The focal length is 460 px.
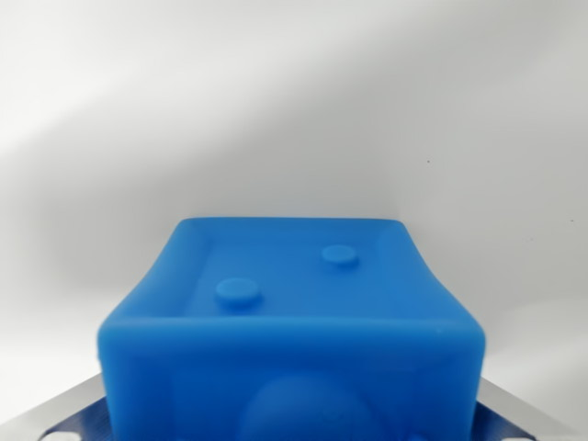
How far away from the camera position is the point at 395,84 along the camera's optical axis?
101 millimetres

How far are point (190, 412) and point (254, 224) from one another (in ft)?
0.147

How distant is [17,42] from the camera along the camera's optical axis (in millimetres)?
99

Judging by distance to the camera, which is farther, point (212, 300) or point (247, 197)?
point (247, 197)

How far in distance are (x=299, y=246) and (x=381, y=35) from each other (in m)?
0.048

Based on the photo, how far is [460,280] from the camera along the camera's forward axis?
116 mm

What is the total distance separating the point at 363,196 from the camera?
4.30 inches

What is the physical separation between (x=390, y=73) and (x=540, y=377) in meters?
0.088

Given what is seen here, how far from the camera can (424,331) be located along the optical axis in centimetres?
7.4

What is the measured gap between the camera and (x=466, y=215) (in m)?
0.110

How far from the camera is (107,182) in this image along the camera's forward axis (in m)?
0.108

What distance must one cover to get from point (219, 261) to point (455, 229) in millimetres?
56

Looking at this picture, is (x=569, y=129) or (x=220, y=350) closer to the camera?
(x=220, y=350)

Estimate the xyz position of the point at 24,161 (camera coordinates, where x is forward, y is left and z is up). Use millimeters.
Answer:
(107, 63, 14)

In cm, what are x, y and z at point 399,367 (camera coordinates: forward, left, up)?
(7.4, -1.5, -2.3)

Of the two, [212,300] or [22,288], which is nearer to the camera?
[212,300]

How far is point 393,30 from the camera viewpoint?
0.098 m

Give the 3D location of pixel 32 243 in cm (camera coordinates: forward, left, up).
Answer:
(11.3, 6.5, -0.5)

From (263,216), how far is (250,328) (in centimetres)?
4.2

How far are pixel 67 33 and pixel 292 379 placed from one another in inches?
3.31

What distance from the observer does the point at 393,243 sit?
0.102 meters
